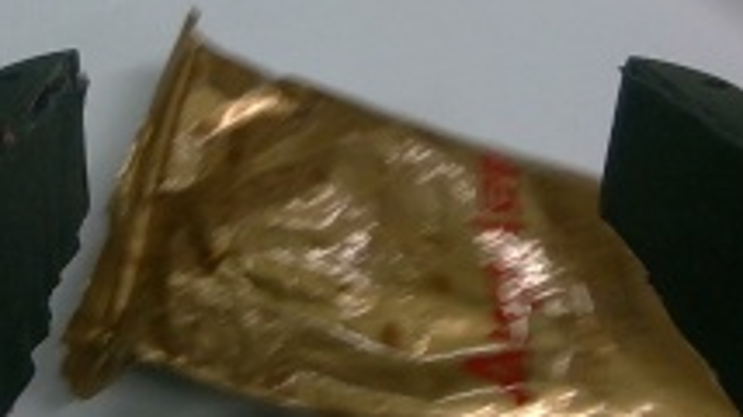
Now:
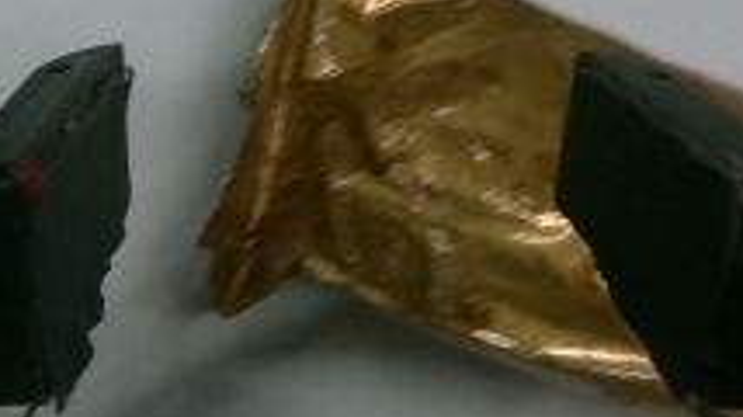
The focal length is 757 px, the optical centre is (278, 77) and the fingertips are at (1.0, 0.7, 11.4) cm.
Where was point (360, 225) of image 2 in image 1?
[190, 315]
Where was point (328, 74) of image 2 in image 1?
[182, 185]
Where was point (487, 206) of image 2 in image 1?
[301, 289]
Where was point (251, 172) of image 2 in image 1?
[113, 273]
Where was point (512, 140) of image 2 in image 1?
[329, 231]
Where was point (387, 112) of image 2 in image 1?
[222, 216]
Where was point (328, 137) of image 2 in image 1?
[176, 240]
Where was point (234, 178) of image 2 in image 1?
[93, 283]
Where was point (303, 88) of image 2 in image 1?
[163, 198]
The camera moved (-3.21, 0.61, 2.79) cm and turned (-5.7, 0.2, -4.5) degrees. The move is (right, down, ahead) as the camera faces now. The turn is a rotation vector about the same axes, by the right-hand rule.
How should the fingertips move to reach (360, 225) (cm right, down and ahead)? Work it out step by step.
Match in image 1: (190, 315)
Lens distortion: small
Without the rotation = (190, 315) rotated by (5.7, -0.2, 4.5) degrees = (175, 227)
Parallax in x = 175 − 360 = -185 px
Pixels from centre = 175 − 278 = -103 px
Depth = (focal length × move right − pixels from centre × move ahead) ÷ parallax = (757 × (-3.21) − (-103) × 2.79) ÷ (-185) = (-2429.97 − (-287.37)) ÷ (-185) = -2142.6 ÷ (-185) = 11.6 cm
Right of the camera = (x − centre x) × depth ÷ focal length = (360 − 278) × 11.6 ÷ 757 = 1.3 cm
Down from the camera = (y − centre y) × depth ÷ focal length = (225 − 77) × 11.6 ÷ 757 = 2.3 cm
Offset = (right, down, depth) − fingertips = (1.3, 2.3, 11.6) − (1.0, 0.7, 11.4) = (0.3, 1.6, 0.2) cm
Between the fingers? maybe
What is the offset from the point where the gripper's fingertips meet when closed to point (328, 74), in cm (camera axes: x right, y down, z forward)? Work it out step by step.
Match in image 1: (182, 185)
Lens distortion: small
Without the rotation = (182, 185) rotated by (5.7, -0.2, 4.5) degrees = (175, 101)
Parallax in x = 175 − 328 = -153 px
Pixels from centre = 175 − 278 = -103 px
Depth = (focal length × move right − pixels from centre × move ahead) ÷ parallax = (757 × (-3.21) − (-103) × 2.79) ÷ (-153) = (-2429.97 − (-287.37)) ÷ (-153) = -2142.6 ÷ (-153) = 14.0 cm
Right of the camera = (x − centre x) × depth ÷ focal length = (328 − 278) × 14.0 ÷ 757 = 0.9 cm
Down from the camera = (y − centre y) × depth ÷ focal length = (74 − 77) × 14.0 ÷ 757 = -0.1 cm
Offset = (right, down, depth) − fingertips = (0.9, -0.1, 14.0) − (1.0, 0.7, 11.4) = (-0.1, -0.8, 2.6) cm
Between the fingers? no
